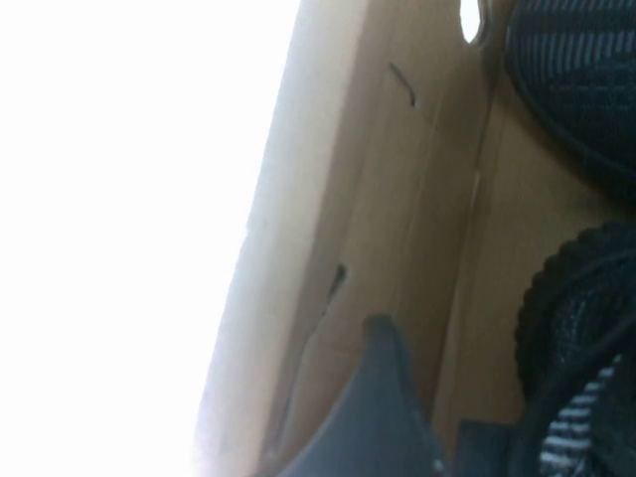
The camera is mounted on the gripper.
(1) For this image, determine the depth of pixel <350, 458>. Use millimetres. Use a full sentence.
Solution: The depth of pixel <350, 458> is 56mm.
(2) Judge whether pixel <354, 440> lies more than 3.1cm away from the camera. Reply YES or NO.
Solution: YES
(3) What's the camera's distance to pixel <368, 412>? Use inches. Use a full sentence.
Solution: The range from the camera to pixel <368, 412> is 2.8in.
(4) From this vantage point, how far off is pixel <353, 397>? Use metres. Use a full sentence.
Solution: The depth of pixel <353, 397> is 0.076m.
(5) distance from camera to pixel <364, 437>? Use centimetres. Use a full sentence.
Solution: From where the picture was taken, pixel <364, 437> is about 6.3cm away.
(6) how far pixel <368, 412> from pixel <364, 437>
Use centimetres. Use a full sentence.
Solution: The distance separating pixel <368, 412> and pixel <364, 437> is roughly 0.8cm.
